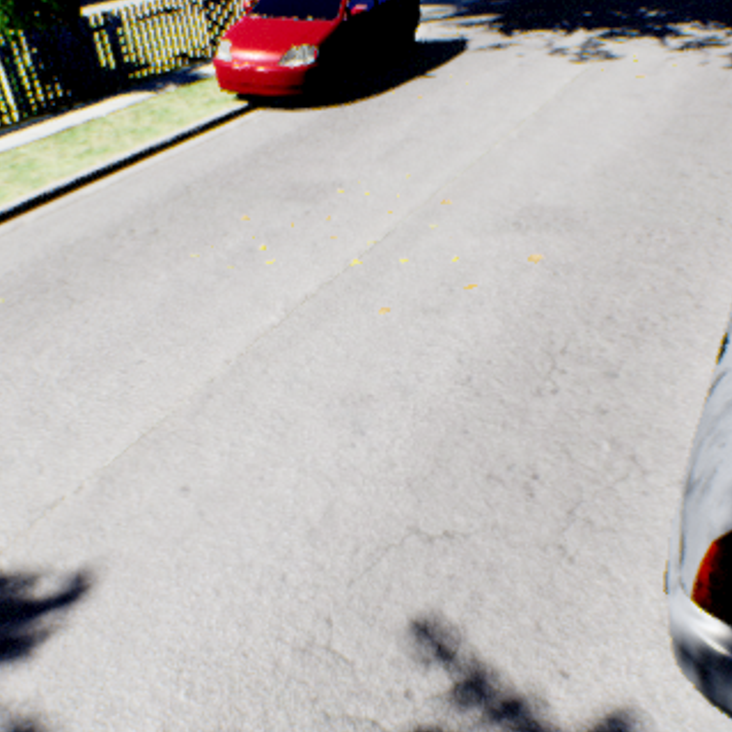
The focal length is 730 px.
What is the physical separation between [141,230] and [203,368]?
3.07 metres

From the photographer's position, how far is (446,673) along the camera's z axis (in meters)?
3.04

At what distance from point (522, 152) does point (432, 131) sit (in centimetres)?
154

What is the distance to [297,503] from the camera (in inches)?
157

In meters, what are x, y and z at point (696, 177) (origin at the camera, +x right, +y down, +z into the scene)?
(3.41, -1.92, 7.65)

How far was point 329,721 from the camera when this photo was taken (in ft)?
9.50

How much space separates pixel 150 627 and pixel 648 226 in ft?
18.0

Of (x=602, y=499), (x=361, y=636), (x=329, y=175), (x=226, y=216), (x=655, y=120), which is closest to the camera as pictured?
(x=361, y=636)

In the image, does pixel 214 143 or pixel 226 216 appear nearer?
pixel 226 216

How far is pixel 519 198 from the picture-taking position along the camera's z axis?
7569mm

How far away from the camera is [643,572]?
340cm

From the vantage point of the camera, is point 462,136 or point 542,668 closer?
point 542,668

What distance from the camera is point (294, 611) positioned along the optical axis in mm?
3377

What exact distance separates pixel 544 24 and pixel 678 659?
15995 mm

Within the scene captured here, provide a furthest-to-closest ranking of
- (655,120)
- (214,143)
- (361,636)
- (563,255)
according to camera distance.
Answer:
(214,143) > (655,120) > (563,255) > (361,636)

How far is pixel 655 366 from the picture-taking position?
4835mm

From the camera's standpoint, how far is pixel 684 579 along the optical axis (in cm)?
244

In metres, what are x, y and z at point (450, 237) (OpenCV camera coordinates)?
(0.79, -1.18, 6.87)

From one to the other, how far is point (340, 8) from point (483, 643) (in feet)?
36.1

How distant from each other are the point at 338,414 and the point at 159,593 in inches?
63.6

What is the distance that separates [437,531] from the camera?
3.74m

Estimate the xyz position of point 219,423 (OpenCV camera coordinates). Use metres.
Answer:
(-0.94, 0.38, 4.70)
